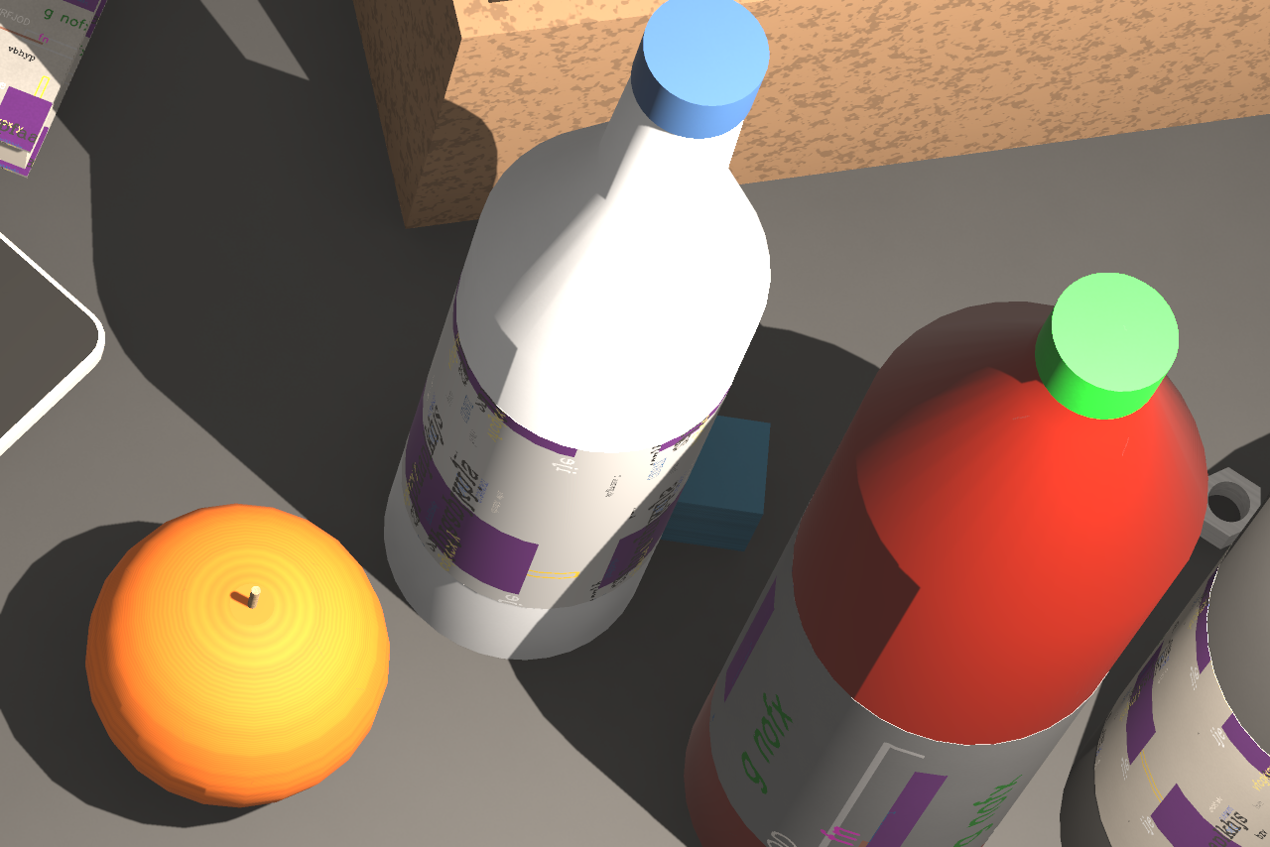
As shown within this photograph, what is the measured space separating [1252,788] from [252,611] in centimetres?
26.8

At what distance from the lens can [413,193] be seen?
1.46 m

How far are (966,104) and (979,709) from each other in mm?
288

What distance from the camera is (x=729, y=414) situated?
147.6cm

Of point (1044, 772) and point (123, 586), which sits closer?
point (123, 586)

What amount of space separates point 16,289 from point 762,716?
0.26 m

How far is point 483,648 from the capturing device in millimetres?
1428

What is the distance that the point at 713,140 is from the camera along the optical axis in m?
1.19

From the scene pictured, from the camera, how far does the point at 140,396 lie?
144.6 centimetres

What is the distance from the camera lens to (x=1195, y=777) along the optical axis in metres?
1.33

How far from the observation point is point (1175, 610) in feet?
4.84

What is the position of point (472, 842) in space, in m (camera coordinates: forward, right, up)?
(1.409, -0.045, -0.117)

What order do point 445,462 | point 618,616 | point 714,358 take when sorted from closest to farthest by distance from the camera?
point 714,358
point 445,462
point 618,616

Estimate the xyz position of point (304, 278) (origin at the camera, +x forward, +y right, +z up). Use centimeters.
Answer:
(147.0, -9.6, 4.2)

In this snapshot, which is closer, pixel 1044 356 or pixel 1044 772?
pixel 1044 356

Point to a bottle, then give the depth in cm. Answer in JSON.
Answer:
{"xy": [957, 578], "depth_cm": 120.1}

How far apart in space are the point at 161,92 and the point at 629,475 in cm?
24.6

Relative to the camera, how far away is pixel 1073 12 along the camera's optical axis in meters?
1.45
